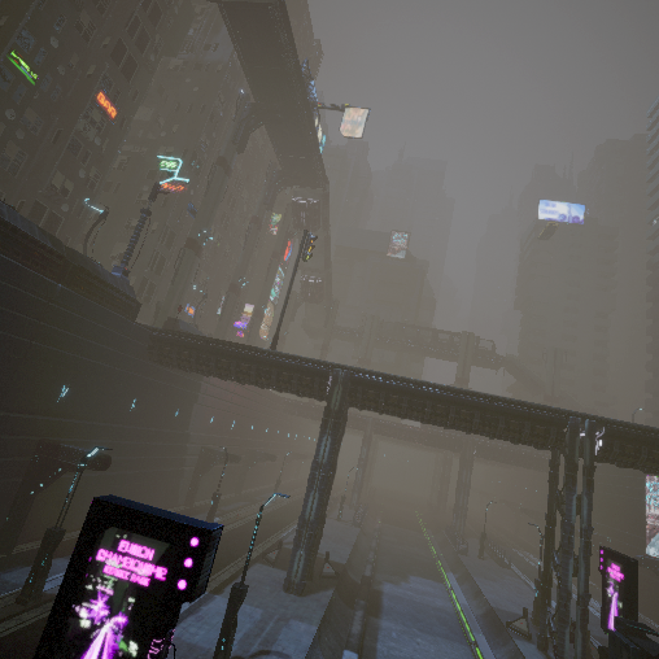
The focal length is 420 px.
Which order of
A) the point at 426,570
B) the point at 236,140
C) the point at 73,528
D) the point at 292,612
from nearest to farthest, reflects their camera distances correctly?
the point at 292,612 → the point at 73,528 → the point at 426,570 → the point at 236,140

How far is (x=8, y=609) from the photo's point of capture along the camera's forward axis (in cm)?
1532

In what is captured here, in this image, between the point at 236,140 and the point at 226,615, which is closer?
the point at 226,615

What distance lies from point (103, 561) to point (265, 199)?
47.9 metres

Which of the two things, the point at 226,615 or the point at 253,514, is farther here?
the point at 253,514

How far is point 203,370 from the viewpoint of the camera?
26902 millimetres

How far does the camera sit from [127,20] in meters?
32.4

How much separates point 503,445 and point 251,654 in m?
46.2

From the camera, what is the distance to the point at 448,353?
7188 cm

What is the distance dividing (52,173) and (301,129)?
24.3 m

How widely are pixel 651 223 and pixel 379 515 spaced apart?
68.4 m

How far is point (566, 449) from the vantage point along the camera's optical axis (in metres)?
24.7

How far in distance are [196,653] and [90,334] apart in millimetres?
15341

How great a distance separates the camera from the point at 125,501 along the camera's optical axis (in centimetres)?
781

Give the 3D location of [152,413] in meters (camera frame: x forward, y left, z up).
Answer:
(29.67, 12.25, -5.73)

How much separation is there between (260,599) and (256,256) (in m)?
51.9

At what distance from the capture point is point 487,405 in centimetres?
2290

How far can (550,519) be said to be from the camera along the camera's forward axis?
23.7 m

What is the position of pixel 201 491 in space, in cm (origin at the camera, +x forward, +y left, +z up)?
(4001, 1184, -1497)

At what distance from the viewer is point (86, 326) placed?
21.9 metres

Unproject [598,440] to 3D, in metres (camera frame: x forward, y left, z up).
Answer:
(22.40, -14.73, -6.00)

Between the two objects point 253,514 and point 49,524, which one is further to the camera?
point 253,514

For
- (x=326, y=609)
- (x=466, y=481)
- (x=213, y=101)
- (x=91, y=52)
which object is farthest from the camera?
(x=466, y=481)
